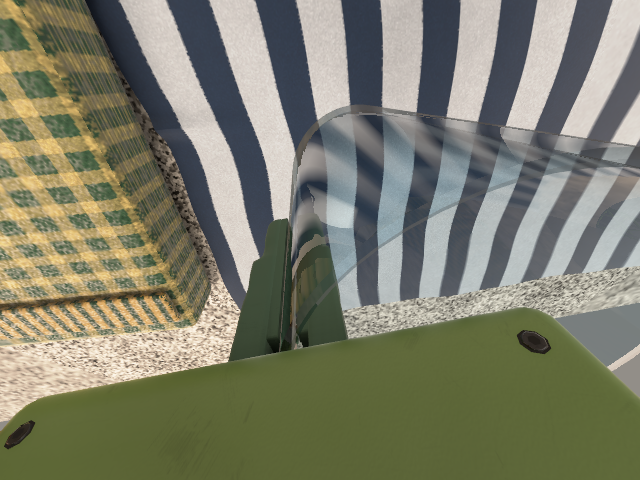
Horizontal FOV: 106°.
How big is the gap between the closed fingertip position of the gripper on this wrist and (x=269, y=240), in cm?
4.0

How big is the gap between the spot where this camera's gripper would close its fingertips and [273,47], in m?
0.250

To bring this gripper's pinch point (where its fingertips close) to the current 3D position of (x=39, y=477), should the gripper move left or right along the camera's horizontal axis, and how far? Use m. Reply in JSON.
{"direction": "left", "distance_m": 0.032}

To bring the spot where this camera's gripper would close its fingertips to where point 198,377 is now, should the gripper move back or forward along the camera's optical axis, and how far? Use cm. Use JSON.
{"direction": "back", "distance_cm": 9.8}

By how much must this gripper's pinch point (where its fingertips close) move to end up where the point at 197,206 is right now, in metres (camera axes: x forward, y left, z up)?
(0.232, 0.180, 0.039)

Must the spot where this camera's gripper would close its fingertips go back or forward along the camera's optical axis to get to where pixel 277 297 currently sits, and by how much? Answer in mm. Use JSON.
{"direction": "back", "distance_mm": 66}

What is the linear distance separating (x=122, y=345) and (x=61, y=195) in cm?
45.8

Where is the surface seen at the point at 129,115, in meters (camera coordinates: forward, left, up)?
(0.281, 0.224, 0.146)

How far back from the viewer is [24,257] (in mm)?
291

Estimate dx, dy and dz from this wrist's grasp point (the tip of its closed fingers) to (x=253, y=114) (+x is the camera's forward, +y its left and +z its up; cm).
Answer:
(16.7, 7.3, 15.0)

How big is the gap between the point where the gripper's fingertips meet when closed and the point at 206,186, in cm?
27.6

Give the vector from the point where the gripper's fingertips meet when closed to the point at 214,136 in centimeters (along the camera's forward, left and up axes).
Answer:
(17.7, 12.8, 12.6)

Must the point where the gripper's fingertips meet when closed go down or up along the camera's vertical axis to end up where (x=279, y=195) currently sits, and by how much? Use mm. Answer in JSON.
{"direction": "up", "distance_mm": 57}

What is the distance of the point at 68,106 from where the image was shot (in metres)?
0.215

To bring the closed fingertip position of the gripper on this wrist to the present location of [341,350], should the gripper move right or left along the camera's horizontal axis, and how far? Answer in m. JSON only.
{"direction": "right", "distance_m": 0.017}

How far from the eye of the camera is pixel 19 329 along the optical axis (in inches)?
13.48

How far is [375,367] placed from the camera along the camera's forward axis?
42 mm

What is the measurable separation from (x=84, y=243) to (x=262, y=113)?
26.9cm

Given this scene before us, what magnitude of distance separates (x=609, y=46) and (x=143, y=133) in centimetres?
59.8

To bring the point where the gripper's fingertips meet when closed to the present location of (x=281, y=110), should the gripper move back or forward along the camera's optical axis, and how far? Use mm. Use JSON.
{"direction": "forward", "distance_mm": 167}
